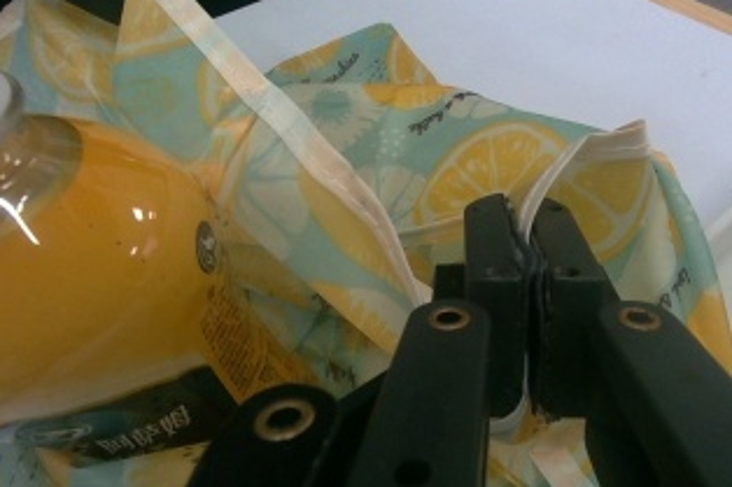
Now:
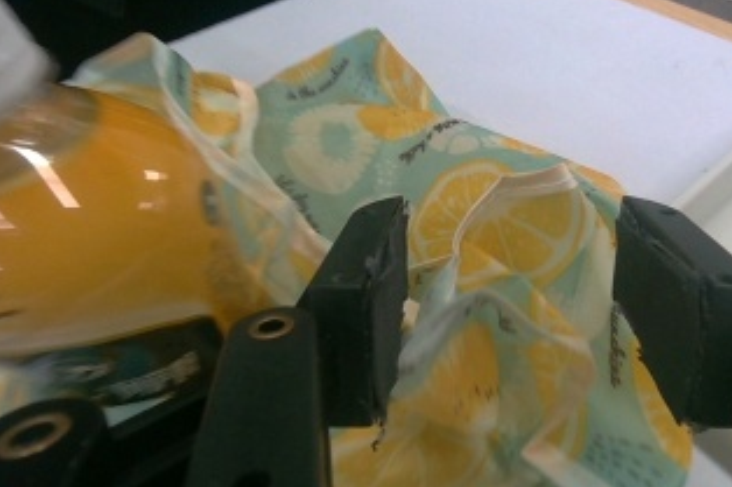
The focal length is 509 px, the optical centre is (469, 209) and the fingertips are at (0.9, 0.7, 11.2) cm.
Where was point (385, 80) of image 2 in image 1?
[396, 78]
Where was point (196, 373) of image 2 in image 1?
[186, 426]
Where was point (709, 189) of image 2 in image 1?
out of view
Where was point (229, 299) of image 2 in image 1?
[226, 344]
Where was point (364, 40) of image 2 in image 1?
[376, 35]
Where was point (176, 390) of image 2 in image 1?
[168, 440]
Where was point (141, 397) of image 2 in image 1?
[129, 449]
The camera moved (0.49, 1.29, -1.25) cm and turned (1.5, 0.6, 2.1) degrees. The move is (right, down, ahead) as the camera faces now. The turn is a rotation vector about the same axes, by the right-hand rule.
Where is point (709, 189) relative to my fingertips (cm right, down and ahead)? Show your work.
Same point in image 1: out of view, so can't triangulate
Estimated depth ≈ 22.0 cm
Right of the camera = (x - centre x) * depth / focal length = (709 - 469) * 22.0 / 509 = 10.4 cm
Down from the camera = (y - centre y) * depth / focal length = (189 - 209) * 22.0 / 509 = -0.9 cm
From the fingertips = (right, down, depth) - fingertips = (10.4, -0.9, 22.0) - (0.9, 0.7, 11.2) = (9.5, -1.6, 10.8) cm
Between the fingers? no
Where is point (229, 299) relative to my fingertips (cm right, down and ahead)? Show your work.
Same point in image 1: (226, 344)
Lens distortion: small
With the camera's turn undone = (226, 344) rotated by (-1.5, -0.6, -2.1) degrees = (223, 368)
Shift in y = 368 - 299 = 69 px
Pixels from centre = 368 - 209 = 159 px
Depth = (focal length * move down - pixels from centre * move ahead) / shift = (509 * 1.29 - 159 * (-1.25)) / 69 = (656.61 - (-198.75)) / 69 = 855.36 / 69 = 12.4 cm
Right of the camera = (x - centre x) * depth / focal length = (229 - 469) * 12.4 / 509 = -5.8 cm
Down from the camera = (y - centre y) * depth / focal length = (299 - 209) * 12.4 / 509 = 2.2 cm
From the fingertips = (right, down, depth) - fingertips = (-5.8, 2.2, 12.4) - (0.9, 0.7, 11.2) = (-6.7, 1.5, 1.2) cm
Between the fingers? no
